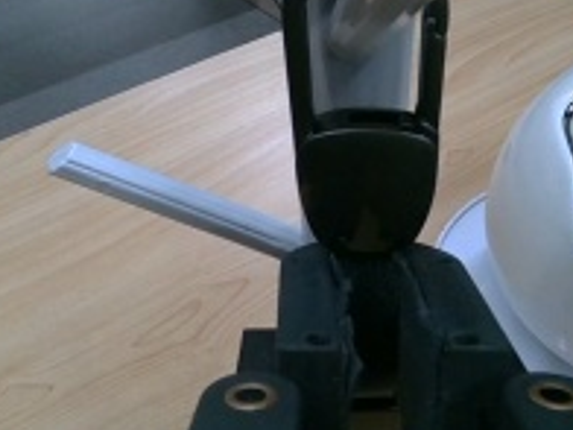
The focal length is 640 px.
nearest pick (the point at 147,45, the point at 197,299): the point at 197,299
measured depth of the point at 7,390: 27 cm
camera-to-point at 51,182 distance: 37 cm
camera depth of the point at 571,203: 19 cm
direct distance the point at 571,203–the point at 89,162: 15 cm
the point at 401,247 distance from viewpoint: 11 cm
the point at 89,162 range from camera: 11 cm
